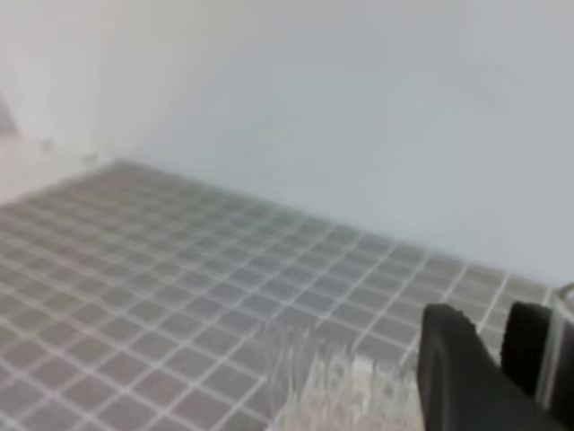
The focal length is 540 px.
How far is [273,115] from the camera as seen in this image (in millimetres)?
792

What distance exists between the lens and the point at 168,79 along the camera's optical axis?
0.885 metres

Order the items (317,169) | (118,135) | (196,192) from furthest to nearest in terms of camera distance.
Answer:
(118,135), (196,192), (317,169)

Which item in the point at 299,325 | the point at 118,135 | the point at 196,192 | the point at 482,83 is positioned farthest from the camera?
the point at 118,135

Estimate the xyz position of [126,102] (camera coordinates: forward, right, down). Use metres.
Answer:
(0.963, -0.265, -0.224)

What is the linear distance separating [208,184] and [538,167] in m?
0.510

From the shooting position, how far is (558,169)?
0.596 metres

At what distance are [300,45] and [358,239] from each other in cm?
26.8

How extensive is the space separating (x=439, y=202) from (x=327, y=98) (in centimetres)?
20.0

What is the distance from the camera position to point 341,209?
2.567 feet

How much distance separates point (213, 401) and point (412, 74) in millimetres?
435

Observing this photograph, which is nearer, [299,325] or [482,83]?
[299,325]

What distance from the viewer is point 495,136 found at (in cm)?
62.2

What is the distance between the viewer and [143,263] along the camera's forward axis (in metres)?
0.674

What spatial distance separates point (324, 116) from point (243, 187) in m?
0.199

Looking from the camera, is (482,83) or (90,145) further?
(90,145)

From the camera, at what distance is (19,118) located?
46.29 inches

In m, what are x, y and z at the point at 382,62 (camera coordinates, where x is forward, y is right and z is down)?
(0.665, 0.127, -0.204)

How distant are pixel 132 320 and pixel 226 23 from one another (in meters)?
0.447

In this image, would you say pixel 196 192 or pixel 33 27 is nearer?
pixel 196 192

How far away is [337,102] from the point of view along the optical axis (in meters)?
0.722

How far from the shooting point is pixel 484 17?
1.902ft

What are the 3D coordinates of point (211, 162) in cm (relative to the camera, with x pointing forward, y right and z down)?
(90.0, -10.9, -11.2)
